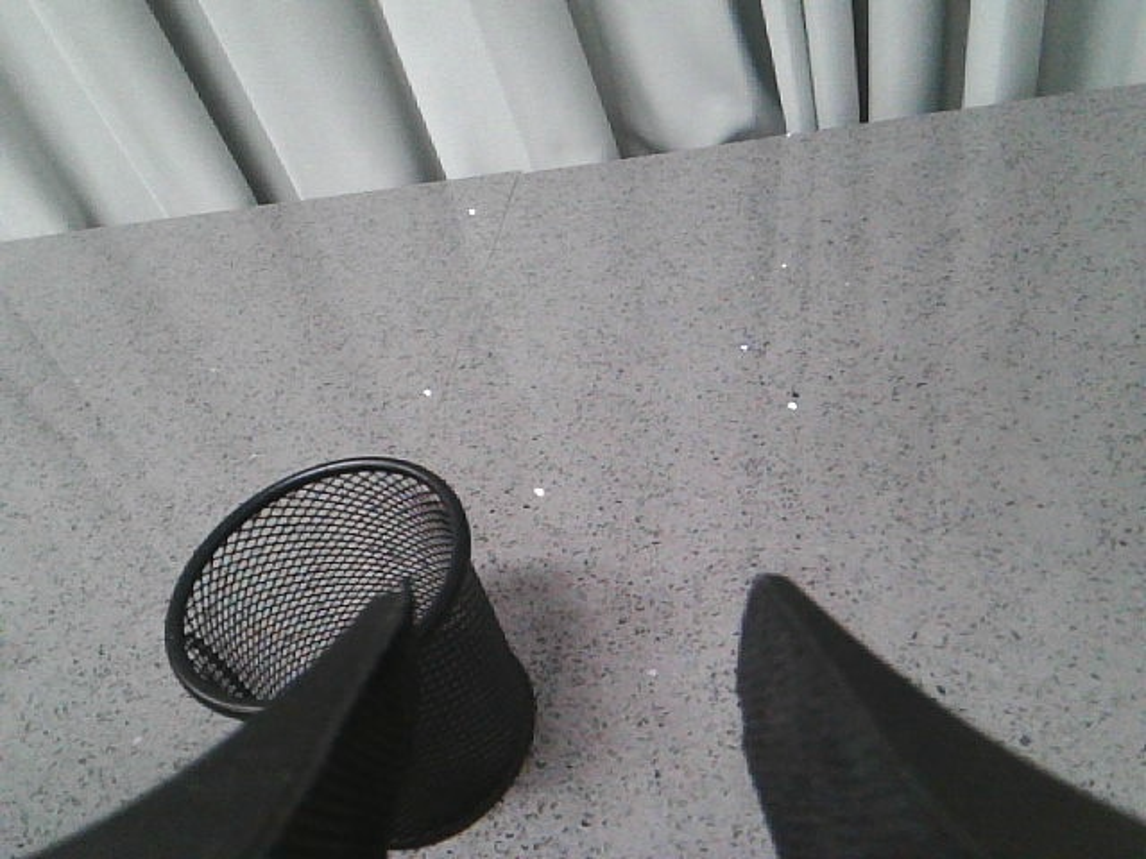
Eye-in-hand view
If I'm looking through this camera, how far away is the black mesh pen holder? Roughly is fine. Approx. 297 millimetres
